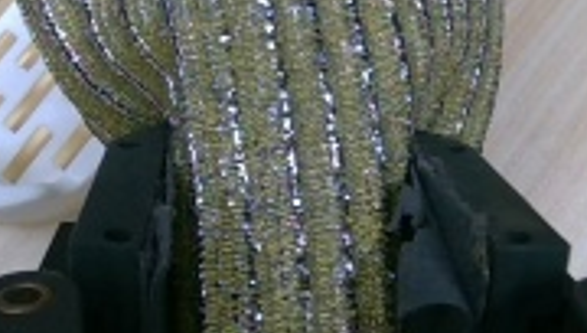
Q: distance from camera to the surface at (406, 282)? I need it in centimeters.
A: 8.5
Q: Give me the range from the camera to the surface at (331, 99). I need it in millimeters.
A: 94
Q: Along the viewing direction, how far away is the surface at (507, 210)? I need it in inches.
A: 3.2
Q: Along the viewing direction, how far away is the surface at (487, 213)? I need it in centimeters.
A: 8.1
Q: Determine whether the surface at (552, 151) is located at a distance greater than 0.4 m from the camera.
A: No
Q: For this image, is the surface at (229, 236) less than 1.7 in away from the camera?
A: No
